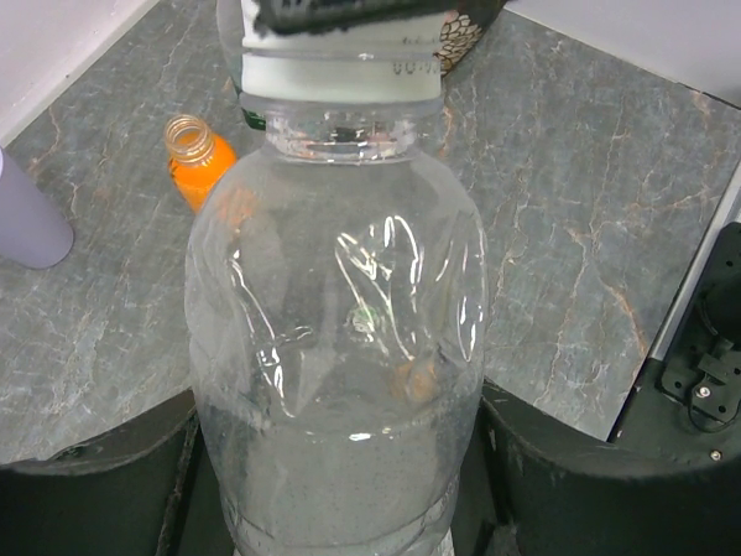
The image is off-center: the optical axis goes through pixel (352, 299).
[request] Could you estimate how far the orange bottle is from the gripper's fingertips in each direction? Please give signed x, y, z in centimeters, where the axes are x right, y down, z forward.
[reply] -13.1, -14.4, 27.4
